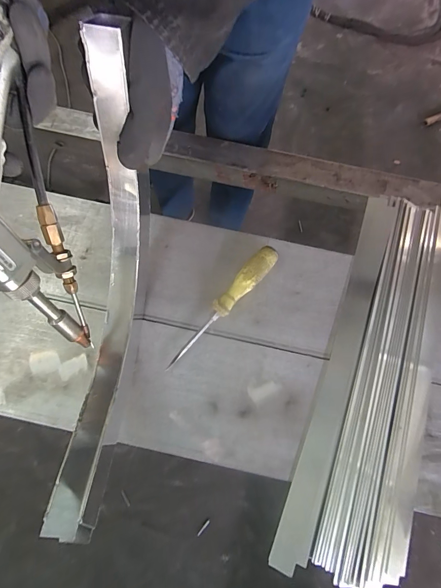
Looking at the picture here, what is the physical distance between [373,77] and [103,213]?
1.454 meters

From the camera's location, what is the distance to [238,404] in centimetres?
38.1

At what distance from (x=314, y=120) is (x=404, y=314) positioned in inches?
44.27

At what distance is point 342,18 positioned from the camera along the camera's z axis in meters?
1.364

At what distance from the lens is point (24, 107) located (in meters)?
0.238

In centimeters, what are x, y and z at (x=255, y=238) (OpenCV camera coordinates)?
(4.9, -7.9, 43.4)

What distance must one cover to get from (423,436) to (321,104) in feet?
4.336

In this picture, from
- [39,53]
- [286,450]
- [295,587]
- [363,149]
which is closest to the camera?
[39,53]

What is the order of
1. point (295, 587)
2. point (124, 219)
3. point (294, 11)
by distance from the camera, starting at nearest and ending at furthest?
point (124, 219)
point (294, 11)
point (295, 587)

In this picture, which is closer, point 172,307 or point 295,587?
point 172,307

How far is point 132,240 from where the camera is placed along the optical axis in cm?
34.3

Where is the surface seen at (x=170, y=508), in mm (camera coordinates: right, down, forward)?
(-147, 629, 894)

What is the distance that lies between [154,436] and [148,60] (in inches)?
14.93

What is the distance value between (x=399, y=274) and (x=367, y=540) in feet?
1.052

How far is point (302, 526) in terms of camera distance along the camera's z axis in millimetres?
347

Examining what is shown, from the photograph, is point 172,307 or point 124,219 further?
point 172,307

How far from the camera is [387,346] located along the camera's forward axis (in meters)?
0.394

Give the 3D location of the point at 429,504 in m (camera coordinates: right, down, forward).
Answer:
(0.246, 0.248, 0.360)

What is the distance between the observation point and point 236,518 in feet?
2.984

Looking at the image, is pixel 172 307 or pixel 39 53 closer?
pixel 39 53

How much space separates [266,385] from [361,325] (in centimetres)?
14.9

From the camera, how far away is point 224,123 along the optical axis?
1.931ft

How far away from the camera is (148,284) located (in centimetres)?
41.3
